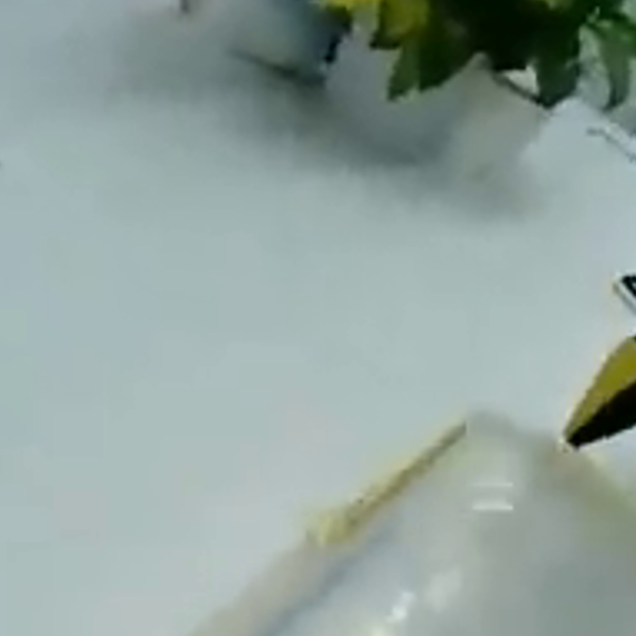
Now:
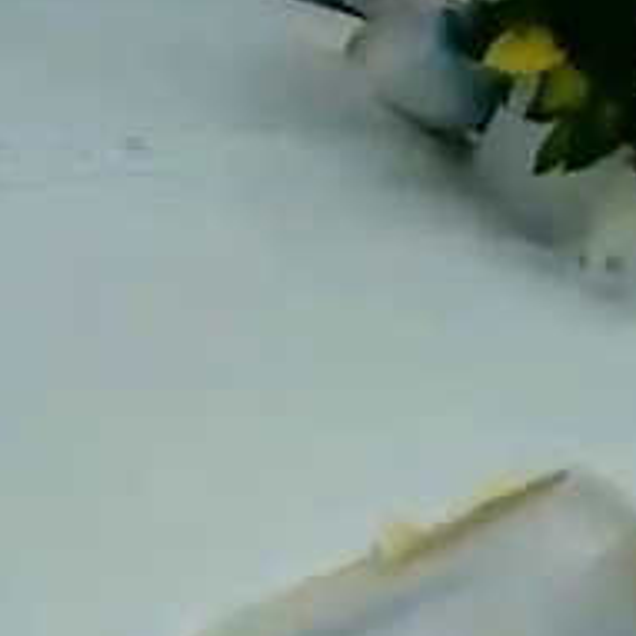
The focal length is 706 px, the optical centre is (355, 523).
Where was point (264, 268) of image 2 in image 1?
[138, 258]
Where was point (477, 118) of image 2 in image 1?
[324, 50]
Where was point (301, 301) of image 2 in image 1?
[180, 284]
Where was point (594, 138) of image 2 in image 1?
[444, 55]
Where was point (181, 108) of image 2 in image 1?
[25, 110]
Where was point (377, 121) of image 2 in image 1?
[225, 74]
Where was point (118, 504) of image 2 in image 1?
[49, 539]
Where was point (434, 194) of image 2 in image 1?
[294, 139]
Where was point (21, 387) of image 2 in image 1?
out of view
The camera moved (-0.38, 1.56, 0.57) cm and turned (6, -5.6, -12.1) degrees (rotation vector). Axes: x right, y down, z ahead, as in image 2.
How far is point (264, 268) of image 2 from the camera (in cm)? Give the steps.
Same point in image 1: (138, 258)
Lens distortion: too large to triangulate
Depth ≈ 34.7 cm
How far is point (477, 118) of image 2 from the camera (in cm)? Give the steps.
Same point in image 1: (324, 50)
Lens distortion: too large to triangulate
Depth ≈ 63.8 cm
